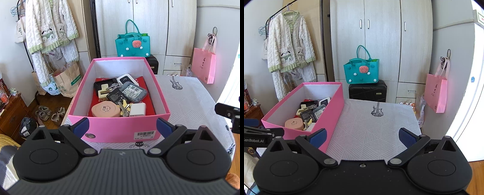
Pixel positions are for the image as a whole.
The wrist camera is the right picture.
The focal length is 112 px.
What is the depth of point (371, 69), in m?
0.95
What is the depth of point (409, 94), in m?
1.21
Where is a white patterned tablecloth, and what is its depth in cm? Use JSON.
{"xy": [373, 129], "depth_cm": 38.3}
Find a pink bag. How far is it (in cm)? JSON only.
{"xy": [437, 94], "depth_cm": 72.4}
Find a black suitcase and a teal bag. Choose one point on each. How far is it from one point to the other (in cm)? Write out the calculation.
Black suitcase: pixel (368, 91), depth ≈ 101.2 cm
Teal bag: pixel (362, 72), depth ≈ 94.6 cm
Offset across the image ≈ 17.1 cm
Depth offset = 101.2 − 94.6 = 6.6 cm
Distance = √(offset across the image² + depth offset²) = √(17.1² + 6.6²) = 18.3 cm
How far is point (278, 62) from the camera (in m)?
0.76
